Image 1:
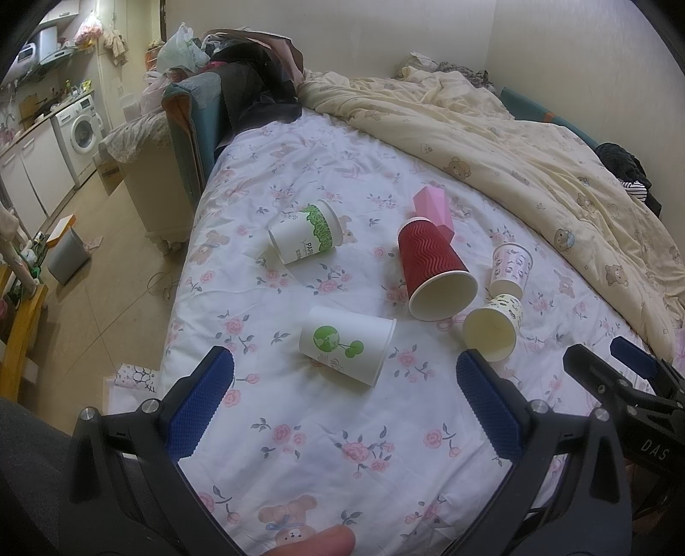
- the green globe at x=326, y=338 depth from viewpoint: 23.4 cm
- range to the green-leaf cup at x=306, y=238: 32.5 cm
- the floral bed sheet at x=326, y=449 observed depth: 20.3 cm
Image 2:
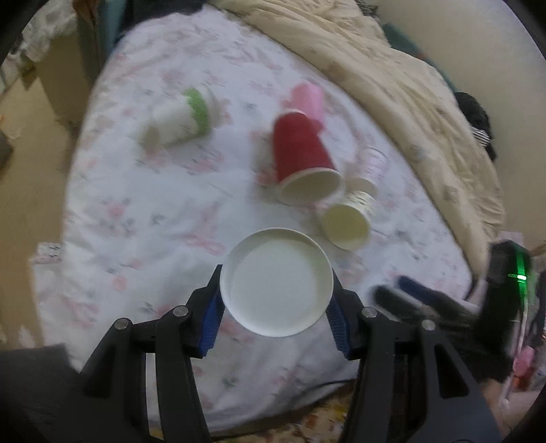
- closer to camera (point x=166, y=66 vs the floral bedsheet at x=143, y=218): The floral bedsheet at x=143, y=218
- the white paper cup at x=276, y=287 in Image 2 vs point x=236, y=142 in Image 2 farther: Point x=236, y=142 in Image 2
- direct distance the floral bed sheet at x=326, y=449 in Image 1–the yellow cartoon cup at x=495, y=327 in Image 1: 22.0 cm
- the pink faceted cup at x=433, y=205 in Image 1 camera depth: 40.5 cm
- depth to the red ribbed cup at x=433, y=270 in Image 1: 27.7 cm
